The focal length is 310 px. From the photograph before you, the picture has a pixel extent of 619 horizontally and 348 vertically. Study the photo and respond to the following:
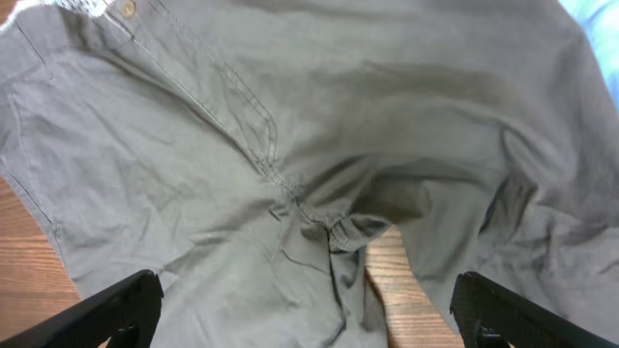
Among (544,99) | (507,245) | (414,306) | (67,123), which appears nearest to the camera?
(544,99)

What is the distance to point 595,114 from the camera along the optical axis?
217mm

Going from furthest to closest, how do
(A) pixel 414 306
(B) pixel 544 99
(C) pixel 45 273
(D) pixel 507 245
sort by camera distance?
(C) pixel 45 273 > (A) pixel 414 306 > (D) pixel 507 245 > (B) pixel 544 99

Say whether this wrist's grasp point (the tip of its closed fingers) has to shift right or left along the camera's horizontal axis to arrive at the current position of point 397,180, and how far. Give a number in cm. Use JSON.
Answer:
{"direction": "right", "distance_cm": 7.7}

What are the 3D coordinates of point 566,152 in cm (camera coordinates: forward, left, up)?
(23.4, -19.5, 1.5)

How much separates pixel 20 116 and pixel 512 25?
0.468m

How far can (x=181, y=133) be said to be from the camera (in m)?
0.298

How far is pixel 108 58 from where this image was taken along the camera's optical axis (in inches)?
11.64

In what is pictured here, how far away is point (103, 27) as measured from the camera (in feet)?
0.951

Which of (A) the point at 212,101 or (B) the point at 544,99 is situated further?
(A) the point at 212,101

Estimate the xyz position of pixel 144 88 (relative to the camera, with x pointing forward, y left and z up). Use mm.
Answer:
(295, 153, 80)

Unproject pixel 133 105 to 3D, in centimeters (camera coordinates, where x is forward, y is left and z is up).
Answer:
(30.1, 16.7, 6.5)

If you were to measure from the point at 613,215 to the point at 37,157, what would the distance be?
53.4cm

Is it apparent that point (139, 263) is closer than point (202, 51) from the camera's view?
No

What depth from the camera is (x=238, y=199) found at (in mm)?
301

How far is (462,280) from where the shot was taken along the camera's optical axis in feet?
0.300

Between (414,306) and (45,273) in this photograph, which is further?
(45,273)

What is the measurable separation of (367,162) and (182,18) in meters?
0.205

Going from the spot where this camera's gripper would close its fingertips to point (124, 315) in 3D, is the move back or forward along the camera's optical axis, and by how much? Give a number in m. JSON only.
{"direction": "back", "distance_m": 0.018}

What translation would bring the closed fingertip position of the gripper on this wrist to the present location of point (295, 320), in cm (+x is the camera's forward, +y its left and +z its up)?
(22.4, 1.1, -11.6)

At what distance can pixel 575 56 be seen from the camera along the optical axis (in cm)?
21.3

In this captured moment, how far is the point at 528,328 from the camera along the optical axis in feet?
0.211

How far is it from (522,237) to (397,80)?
0.547 feet

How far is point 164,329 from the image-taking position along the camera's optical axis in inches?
13.88

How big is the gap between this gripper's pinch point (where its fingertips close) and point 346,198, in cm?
19.0

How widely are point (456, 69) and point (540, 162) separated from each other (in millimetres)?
98

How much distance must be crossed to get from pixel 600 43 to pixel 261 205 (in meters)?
0.276
